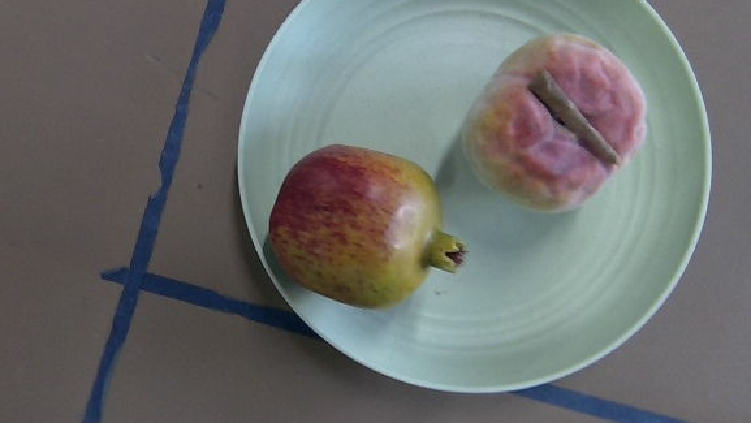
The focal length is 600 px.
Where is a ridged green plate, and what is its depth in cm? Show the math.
Position in the image: (379, 63)
Endpoints: (238, 160), (710, 160)
Apparent size = 710 − 238 = 472 px
Physical size ≈ 22.9 cm
Depth = focal length × physical size / apparent size = 600 × 22.9 / 472 = 29.1 cm
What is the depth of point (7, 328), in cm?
32.6
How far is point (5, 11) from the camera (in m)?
0.337
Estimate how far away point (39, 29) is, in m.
0.335
